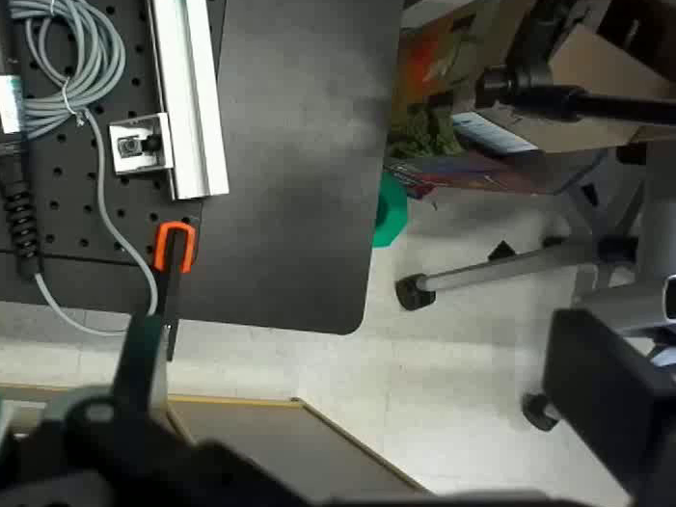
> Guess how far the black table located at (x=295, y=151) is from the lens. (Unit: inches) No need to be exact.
Relative to the camera, the black table located at (x=295, y=151) sits at a depth of 23 inches.
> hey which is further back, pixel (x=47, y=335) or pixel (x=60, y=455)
Ranking pixel (x=47, y=335) and pixel (x=60, y=455) by depth, the farther comes out as pixel (x=47, y=335).
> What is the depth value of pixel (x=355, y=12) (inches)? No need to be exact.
From where the picture was taken, pixel (x=355, y=12) is about 23 inches away.
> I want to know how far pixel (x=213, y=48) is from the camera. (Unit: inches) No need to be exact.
In camera coordinates, pixel (x=213, y=48) has a depth of 22 inches.
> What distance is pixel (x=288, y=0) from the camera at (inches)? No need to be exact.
The z-distance from the camera to pixel (x=288, y=0) is 22 inches.
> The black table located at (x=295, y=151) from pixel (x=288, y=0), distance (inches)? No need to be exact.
distance from the black table located at (x=295, y=151) to pixel (x=288, y=0) is roughly 5 inches
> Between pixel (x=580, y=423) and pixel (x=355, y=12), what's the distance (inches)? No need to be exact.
Measured point to point, pixel (x=580, y=423) and pixel (x=355, y=12) are 20 inches apart.
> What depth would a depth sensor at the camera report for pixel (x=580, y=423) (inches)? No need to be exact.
In this image, the depth of pixel (x=580, y=423) is roughly 6 inches.
